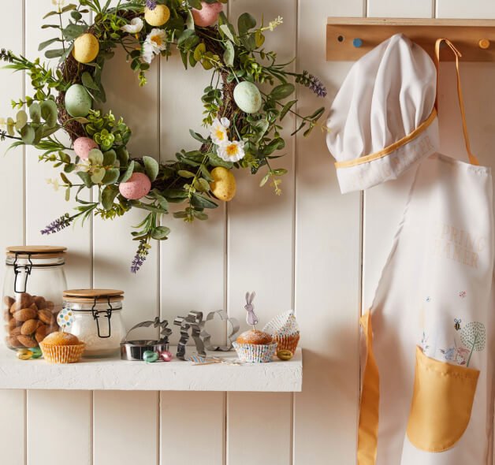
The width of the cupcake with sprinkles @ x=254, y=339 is 0.2 feet.
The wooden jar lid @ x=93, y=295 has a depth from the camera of 5.1 feet.
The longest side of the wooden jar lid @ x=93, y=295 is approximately 0.3 feet.
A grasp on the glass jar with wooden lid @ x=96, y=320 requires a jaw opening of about 0.3 feet.
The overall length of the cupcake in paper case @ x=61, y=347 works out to 0.2 feet.
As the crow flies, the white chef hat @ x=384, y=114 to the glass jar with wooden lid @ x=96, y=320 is 1.8 feet.
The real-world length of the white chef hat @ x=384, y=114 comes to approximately 0.8 feet.
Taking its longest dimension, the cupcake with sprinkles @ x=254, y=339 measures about 0.4 feet.
